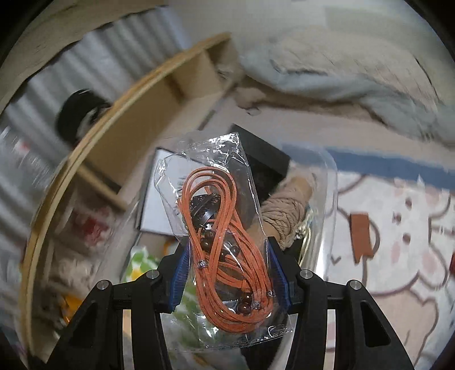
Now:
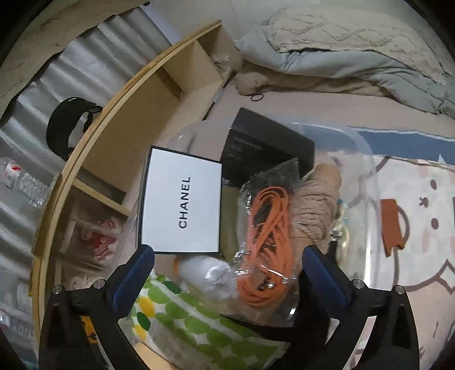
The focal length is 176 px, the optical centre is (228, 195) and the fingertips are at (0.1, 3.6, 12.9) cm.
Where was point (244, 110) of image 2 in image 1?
[234, 126]
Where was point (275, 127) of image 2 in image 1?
[258, 142]
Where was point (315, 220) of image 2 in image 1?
[282, 217]
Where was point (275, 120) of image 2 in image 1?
[259, 136]
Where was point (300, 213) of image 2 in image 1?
[270, 210]
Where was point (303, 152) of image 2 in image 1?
[278, 164]
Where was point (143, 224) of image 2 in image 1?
[143, 218]
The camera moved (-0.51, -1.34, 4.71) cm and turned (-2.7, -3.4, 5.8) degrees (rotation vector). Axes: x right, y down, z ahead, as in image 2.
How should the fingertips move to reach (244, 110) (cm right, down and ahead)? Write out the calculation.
Same point in image 1: (234, 126)
Lens distortion: small
Without the rotation = (234, 126) rotated by (2.7, 3.4, -5.8) degrees = (237, 115)
Parallax in x = 237 - 244 = -7 px, too small to triangulate
Depth by eye ≈ 18.2 cm
Right of the camera ≈ 1.7 cm
Down from the camera ≈ -9.7 cm
Offset = (right, down, depth) - fingertips = (1.7, -9.7, 18.2) - (0.1, 3.6, 12.9) = (1.6, -13.3, 5.3) cm
Between the fingers? no
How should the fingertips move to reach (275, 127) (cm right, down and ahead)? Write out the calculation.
Same point in image 1: (258, 142)
Lens distortion: too large to triangulate
Depth by eye ≈ 18.3 cm
Right of the camera ≈ 5.3 cm
Down from the camera ≈ -7.8 cm
Offset = (right, down, depth) - fingertips = (5.3, -7.8, 18.3) - (0.1, 3.6, 12.9) = (5.2, -11.4, 5.4) cm
Between the fingers? no
